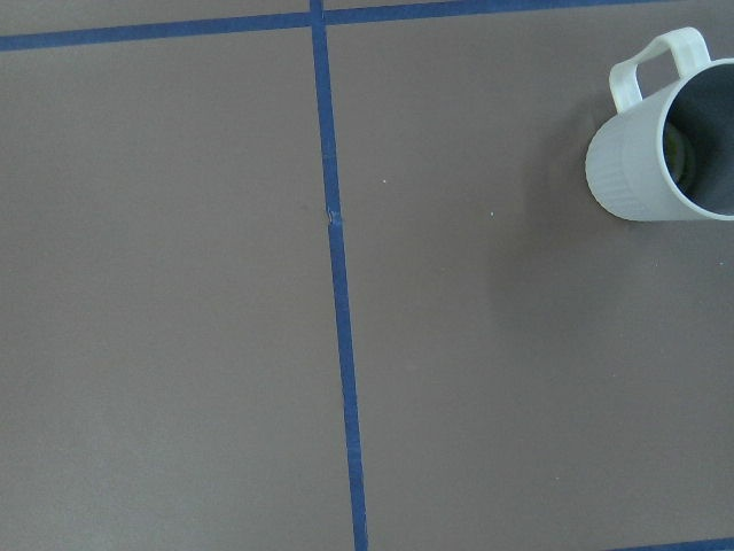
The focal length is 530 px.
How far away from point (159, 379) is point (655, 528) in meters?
0.375

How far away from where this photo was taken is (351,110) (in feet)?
1.203

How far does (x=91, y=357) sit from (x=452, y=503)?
27.6 cm

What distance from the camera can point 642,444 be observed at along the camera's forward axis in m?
0.386

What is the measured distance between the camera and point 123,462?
0.378 m

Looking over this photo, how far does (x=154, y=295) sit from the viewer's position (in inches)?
14.61

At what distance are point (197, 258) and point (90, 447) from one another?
0.507ft

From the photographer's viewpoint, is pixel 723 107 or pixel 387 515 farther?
pixel 387 515

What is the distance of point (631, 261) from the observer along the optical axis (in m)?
0.377

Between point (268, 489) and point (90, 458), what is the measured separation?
0.421 ft

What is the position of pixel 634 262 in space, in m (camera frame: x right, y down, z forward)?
(0.189, -0.012, 0.377)

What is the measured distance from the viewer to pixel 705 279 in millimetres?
379

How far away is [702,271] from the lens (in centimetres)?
37.8

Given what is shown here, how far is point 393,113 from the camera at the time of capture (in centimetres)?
36.7

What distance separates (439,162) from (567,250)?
10.9cm

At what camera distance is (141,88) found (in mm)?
362

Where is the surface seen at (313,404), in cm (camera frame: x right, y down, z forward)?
(-3.8, 8.9, 37.9)

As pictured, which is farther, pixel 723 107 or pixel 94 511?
pixel 94 511

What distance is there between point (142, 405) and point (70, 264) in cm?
11.0

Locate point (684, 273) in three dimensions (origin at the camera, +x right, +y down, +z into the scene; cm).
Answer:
(22.5, -0.3, 37.8)
